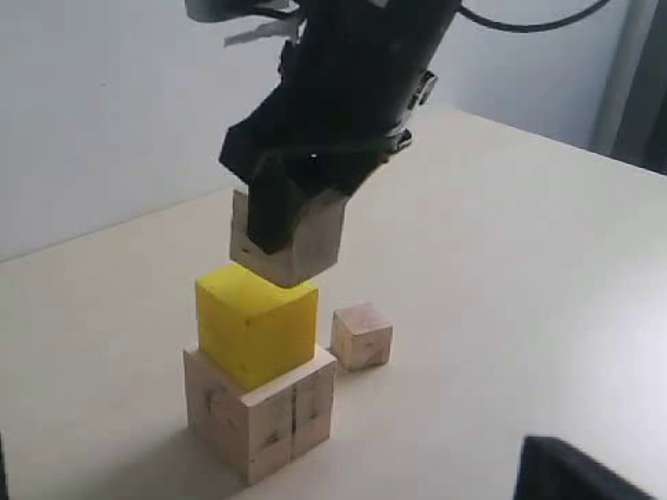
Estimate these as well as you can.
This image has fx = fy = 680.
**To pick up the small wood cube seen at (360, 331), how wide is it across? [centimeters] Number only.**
5.3

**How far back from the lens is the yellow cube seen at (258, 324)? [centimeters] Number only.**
42.5

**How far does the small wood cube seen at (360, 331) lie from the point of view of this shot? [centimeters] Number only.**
57.1

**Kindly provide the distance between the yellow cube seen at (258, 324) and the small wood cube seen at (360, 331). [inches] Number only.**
6.7

